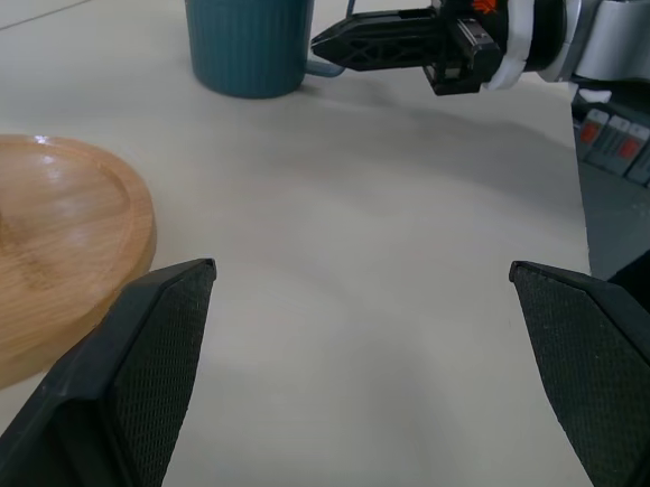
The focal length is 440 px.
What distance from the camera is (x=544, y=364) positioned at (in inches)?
3.53

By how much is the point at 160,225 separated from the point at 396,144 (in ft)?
0.457

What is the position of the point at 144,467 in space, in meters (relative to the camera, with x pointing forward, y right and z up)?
(0.066, -0.027, -0.034)

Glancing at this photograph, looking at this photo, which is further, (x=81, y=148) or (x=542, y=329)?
(x=81, y=148)

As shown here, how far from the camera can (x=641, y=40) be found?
8.77 inches

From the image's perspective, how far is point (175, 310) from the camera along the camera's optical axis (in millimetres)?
79

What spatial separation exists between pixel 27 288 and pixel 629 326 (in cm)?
17.6

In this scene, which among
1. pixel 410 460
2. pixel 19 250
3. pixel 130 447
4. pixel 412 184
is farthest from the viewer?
pixel 412 184

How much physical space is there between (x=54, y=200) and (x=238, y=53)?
136mm

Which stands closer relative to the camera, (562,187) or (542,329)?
(542,329)

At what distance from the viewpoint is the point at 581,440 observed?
0.076 meters

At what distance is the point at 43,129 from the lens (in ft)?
0.773

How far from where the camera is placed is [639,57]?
228 mm

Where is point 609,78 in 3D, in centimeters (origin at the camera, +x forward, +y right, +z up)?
(23.8, 15.6, 9.1)

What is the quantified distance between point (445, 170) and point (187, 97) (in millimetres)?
161

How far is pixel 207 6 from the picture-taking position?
246 mm

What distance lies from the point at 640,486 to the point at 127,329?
3.08 inches

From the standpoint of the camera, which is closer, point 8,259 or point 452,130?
point 8,259

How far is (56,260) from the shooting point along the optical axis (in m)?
0.166

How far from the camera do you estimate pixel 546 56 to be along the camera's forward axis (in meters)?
0.242

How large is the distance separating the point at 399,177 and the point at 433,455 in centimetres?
14.4

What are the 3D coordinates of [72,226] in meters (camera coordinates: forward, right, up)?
(0.178, -0.102, 0.007)

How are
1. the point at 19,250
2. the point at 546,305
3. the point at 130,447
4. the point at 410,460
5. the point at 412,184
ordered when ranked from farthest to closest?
the point at 412,184 > the point at 19,250 > the point at 410,460 > the point at 546,305 > the point at 130,447
